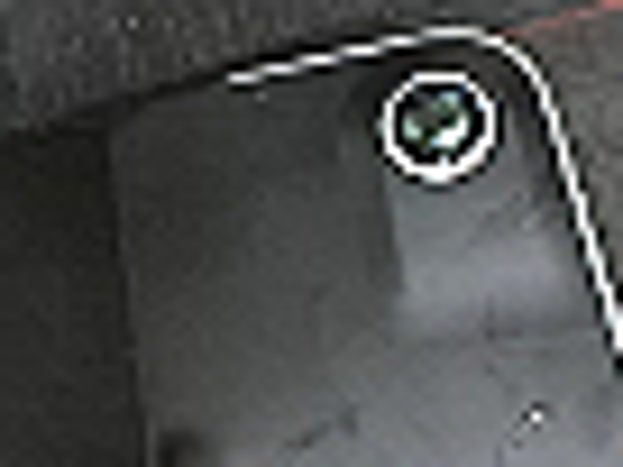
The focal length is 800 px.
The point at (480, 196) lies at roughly 16.4 inches from the camera.
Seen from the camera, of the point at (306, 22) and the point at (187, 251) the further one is the point at (306, 22).
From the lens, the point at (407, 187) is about 16.6 inches away.
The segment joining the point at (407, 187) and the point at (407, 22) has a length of 12.8 inches.
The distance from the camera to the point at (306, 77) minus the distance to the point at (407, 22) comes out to -10.5 inches.
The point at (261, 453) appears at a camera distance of 16.0 inches.
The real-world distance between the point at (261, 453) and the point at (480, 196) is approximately 6.6 inches.
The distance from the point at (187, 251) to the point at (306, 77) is 4.5 inches.
